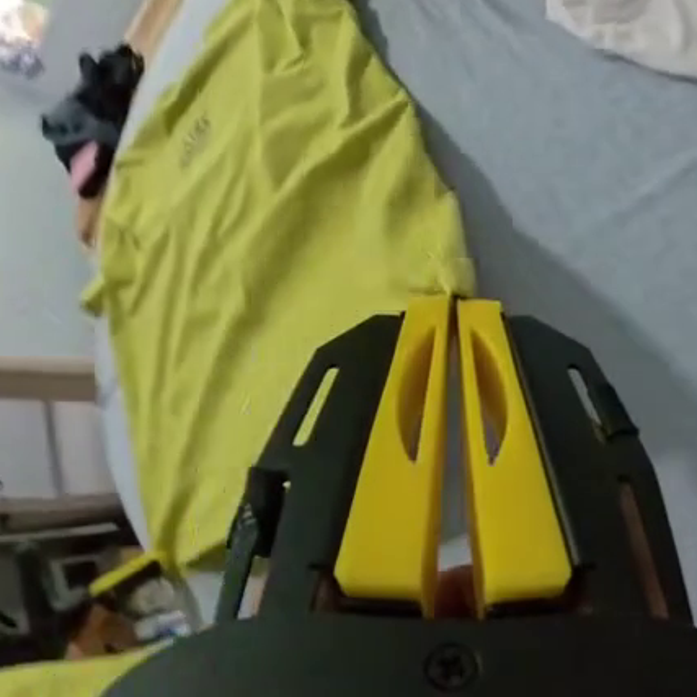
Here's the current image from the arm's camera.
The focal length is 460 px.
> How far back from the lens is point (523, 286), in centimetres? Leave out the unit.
34.6
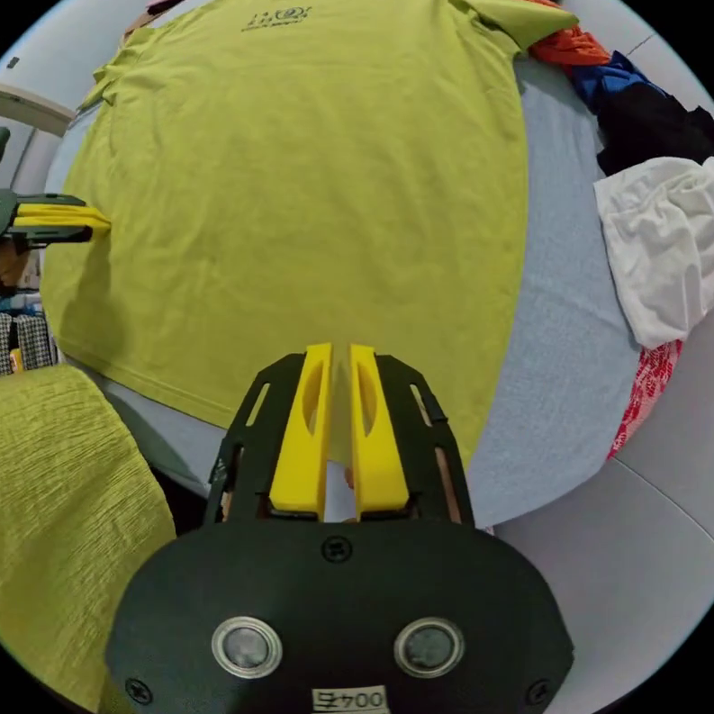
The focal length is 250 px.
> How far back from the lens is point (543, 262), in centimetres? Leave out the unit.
24.0
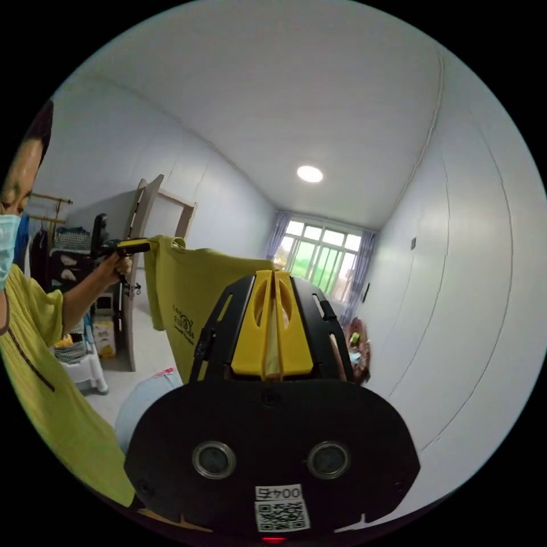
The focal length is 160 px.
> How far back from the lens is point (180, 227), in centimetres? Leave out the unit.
278.0
